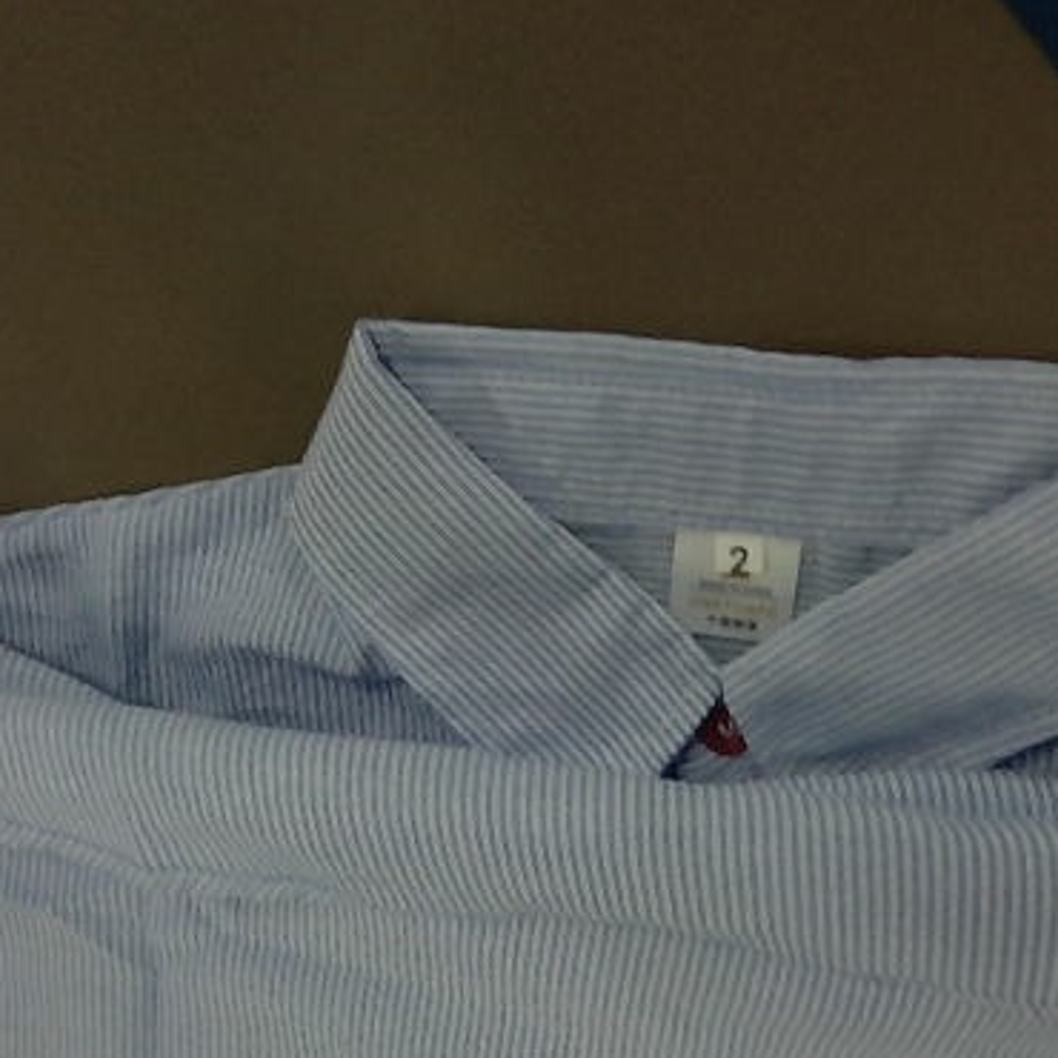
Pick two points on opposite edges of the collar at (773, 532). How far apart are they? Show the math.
True size ~ 8.1 cm
Endpoints: (758, 761), (785, 356)
Apparent size = sqrt((785 - 758)**2 + (761 - 356)**2) = 406 px
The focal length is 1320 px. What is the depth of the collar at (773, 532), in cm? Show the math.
Depth = focal length * true size / apparent size = 1320 * 8.1 / 406 = 26.3 cm
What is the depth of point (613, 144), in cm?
25.0
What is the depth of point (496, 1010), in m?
0.304
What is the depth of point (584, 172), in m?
0.253
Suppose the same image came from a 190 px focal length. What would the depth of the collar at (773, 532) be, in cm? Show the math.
Depth = focal length * true size / apparent size = 190 * 8.1 / 406 = 3.8 cm
